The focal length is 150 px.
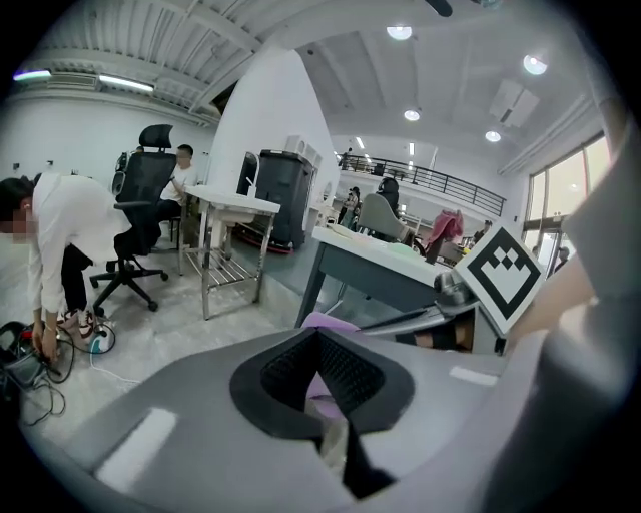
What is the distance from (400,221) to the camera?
993 mm

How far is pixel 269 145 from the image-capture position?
2.170 metres

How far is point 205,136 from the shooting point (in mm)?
2945

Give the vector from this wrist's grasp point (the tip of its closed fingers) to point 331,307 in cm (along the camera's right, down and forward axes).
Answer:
(6.8, 20.0, 56.0)

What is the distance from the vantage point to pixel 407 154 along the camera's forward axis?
17.298 ft

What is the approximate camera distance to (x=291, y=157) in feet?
4.267

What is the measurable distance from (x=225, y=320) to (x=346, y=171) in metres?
6.844

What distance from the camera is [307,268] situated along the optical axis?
55.81 inches

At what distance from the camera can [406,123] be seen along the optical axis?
4.447 m

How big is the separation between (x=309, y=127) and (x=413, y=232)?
10.421ft

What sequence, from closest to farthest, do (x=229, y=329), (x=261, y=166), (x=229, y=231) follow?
1. (x=229, y=329)
2. (x=229, y=231)
3. (x=261, y=166)

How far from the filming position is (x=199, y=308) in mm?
876

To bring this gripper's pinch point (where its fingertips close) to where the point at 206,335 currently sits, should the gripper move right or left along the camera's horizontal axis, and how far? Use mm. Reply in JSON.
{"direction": "left", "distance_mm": 641}

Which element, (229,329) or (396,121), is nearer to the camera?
(229,329)

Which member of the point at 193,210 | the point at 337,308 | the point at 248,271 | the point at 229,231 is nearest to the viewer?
the point at 337,308

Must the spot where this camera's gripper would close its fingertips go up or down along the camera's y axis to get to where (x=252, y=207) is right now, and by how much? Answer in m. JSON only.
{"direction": "up", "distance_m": 0.309}

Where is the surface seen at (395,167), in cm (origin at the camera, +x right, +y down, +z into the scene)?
(347.0, -363.5, 555.3)

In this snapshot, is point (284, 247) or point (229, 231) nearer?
point (229, 231)

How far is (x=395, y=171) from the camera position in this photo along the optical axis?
5580mm

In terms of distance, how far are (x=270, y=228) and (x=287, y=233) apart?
1.636 ft

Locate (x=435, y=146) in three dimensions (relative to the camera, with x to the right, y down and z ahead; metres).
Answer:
(4.741, -4.147, 4.258)

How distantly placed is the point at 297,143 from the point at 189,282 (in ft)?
9.060

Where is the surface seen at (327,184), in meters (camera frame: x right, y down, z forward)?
(0.361, -1.929, 4.098)

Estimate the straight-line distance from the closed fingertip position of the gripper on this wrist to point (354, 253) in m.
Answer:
0.256

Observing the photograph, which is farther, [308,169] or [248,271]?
[308,169]

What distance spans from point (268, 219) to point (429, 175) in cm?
673.1

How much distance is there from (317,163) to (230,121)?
250.3 centimetres
